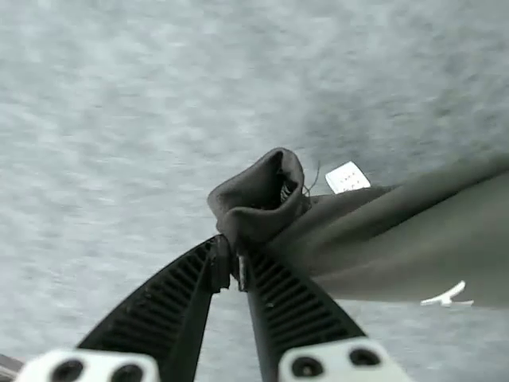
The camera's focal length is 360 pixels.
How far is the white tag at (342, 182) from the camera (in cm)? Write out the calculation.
Real span ~ 1.7 cm
Endpoints: (331, 188), (361, 173)
Apparent span = sqrt((361 - 331)**2 + (188 - 173)**2) = 34 px
Distance from the camera = focal length * real span / apparent span = 360 * 1.7 / 34 = 18.0 cm
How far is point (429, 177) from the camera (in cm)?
17.9
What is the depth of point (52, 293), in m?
0.219
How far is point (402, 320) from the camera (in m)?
0.217
